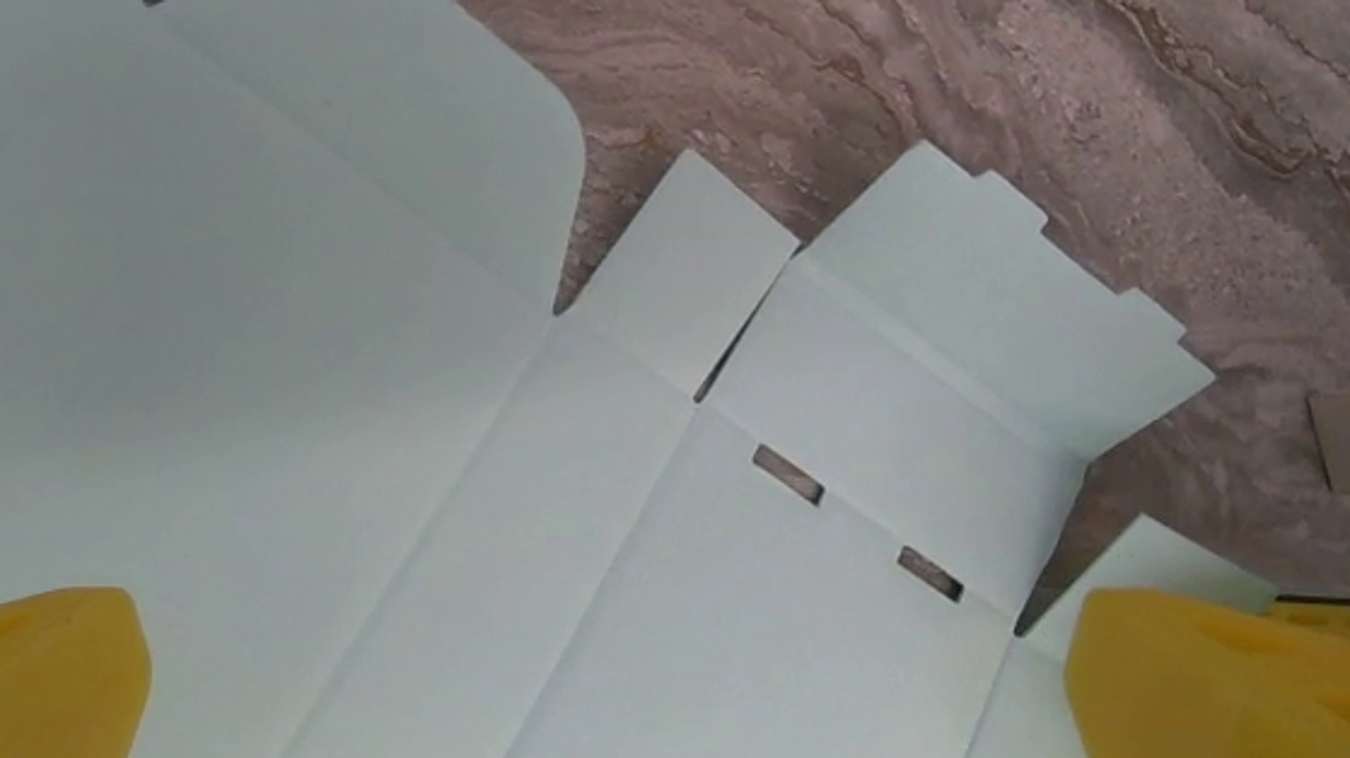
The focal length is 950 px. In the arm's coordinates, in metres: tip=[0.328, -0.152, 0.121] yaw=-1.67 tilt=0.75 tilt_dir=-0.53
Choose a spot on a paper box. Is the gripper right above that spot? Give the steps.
Paper box: at (291, 430)
Spot straight below the gripper: (413, 571)
Gap right in the image ≈ -0.026 m
Gap up in the image ≈ 0.028 m
Image right, in the arm's axes = (cos(yaw), sin(yaw)) = (cos(-1.67), sin(-1.67)) = (-0.099, -0.995)
Image up, in the arm's axes = (-sin(yaw), cos(yaw)) = (0.995, -0.099)
Move = gap right × image right + gap up × image up = -0.026 × (-0.099, -0.995) + 0.028 × (0.995, -0.099) = (0.030, 0.023) m
Goal = tip + move = (0.328, -0.152) + (0.030, 0.023) = (0.358, -0.129) m
Length of the move = √(0.030² + 0.023²) = 0.038 m
Lined up (within 0.02 m)? 0.038 ≥ 0.02, so no
